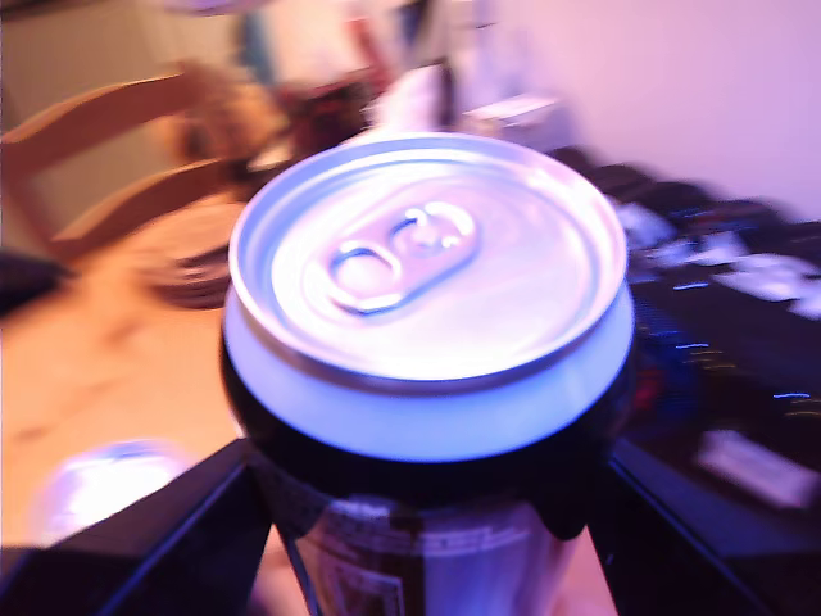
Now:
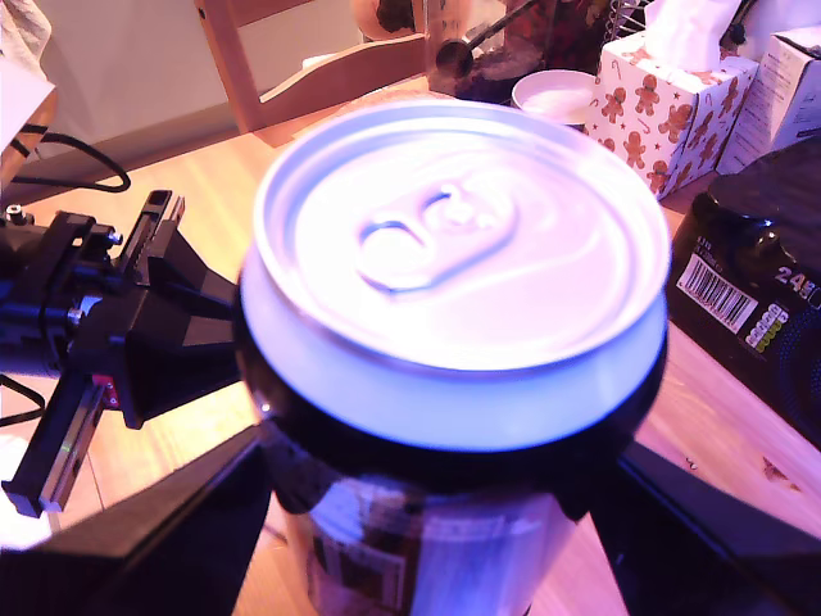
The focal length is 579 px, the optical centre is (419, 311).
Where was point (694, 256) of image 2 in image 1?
hidden
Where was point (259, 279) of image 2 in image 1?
moved
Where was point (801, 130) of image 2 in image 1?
hidden
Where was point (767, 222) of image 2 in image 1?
hidden
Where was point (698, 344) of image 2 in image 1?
hidden
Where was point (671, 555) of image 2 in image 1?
on the gripper
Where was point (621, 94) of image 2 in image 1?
hidden
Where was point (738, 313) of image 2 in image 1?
hidden
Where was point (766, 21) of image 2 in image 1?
[465, 104]
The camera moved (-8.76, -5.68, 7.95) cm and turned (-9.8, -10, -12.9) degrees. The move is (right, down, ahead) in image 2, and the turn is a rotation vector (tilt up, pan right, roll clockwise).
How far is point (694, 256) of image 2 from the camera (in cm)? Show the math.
Same point in image 1: hidden, so can't triangulate
Depth by eye ≈ 45.1 cm
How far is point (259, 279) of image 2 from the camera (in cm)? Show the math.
Same point in image 1: it moved, so can't triangulate
Depth by eye ≈ 8.2 cm
